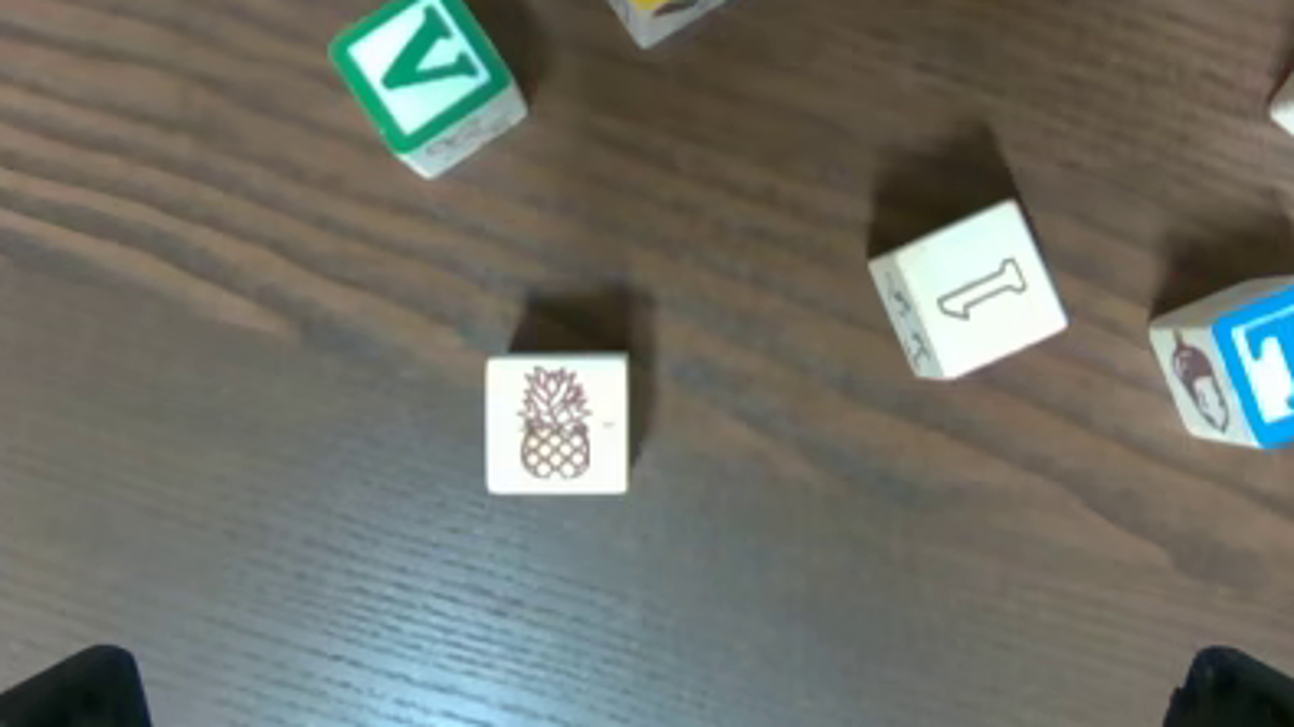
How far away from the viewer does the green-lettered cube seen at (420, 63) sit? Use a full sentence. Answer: From where the picture was taken, the green-lettered cube seen at (420, 63) is about 22.9cm away.
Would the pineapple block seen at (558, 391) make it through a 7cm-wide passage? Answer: yes
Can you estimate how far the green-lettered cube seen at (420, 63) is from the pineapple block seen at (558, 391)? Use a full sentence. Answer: A straight line from the pineapple block seen at (558, 391) to the green-lettered cube seen at (420, 63) would be 7.6cm long.
